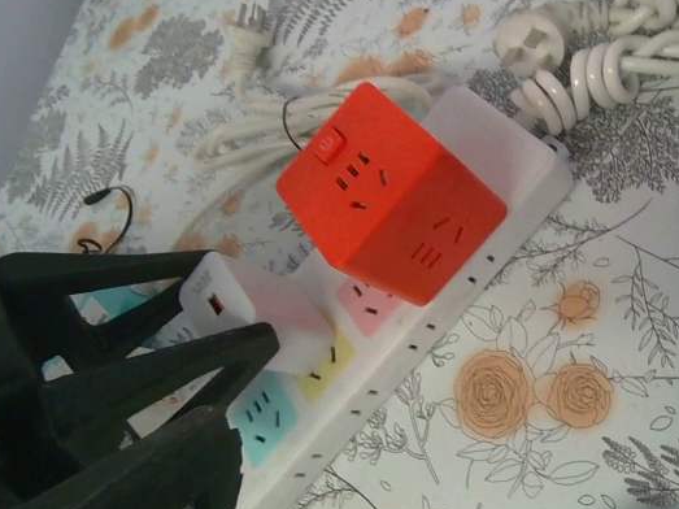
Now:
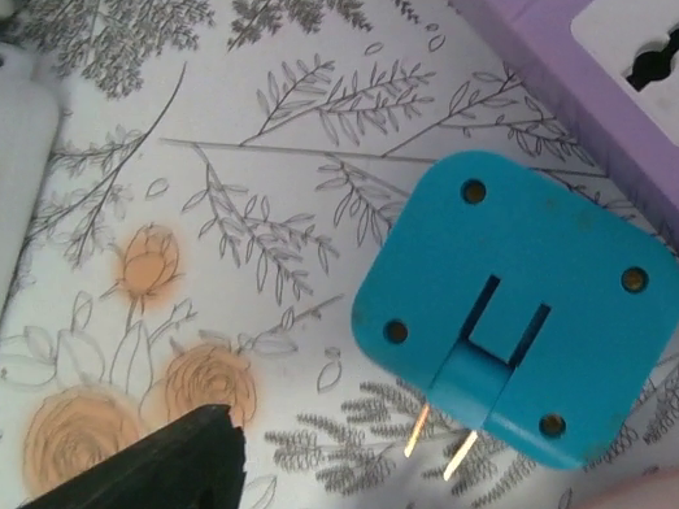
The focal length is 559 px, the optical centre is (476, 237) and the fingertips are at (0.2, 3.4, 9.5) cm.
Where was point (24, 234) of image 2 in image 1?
[513, 254]
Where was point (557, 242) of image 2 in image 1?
out of view
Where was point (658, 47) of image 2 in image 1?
out of view
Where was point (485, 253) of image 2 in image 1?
out of view
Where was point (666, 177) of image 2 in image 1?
out of view
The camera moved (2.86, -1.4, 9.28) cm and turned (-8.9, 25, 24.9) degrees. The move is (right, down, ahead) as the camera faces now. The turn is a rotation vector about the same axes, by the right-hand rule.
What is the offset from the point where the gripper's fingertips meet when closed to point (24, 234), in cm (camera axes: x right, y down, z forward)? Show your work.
Same point in image 1: (513, 254)
Lens distortion: small
With the camera's turn undone = (513, 254) rotated by (8.9, -25, -24.9) degrees = (250, 204)
Disparity in x = 250 - 24 = 226 px
Pixels from centre = 250 - 476 = -226 px
Depth = (focal length * move right - pixels from centre * move ahead) / disparity = (559 * 2.86 - (-226) * 9.28) / 226 = (1598.74 - (-2097.28)) / 226 = 3696.02 / 226 = 16.4 cm
Right of the camera ≈ -13.5 cm
Down from the camera ≈ -0.1 cm
Offset = (right, down, depth) - fingertips = (-13.5, -0.1, 16.4) - (0.2, 3.4, 9.5) = (-13.7, -3.5, 6.9) cm
Between the fingers? no
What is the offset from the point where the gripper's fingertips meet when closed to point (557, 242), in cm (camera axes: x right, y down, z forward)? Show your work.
Same point in image 1: out of view, so can't triangulate
Estimated depth ≈ 12.1 cm
Right of the camera = (x - centre x) * depth / focal length = (557 - 476) * 12.1 / 559 = 1.8 cm
Down from the camera = (y - centre y) * depth / focal length = (242 - 237) * 12.1 / 559 = 0.1 cm
Offset = (right, down, depth) - fingertips = (1.8, 0.1, 12.1) - (0.2, 3.4, 9.5) = (1.6, -3.3, 2.6) cm
Between the fingers? no
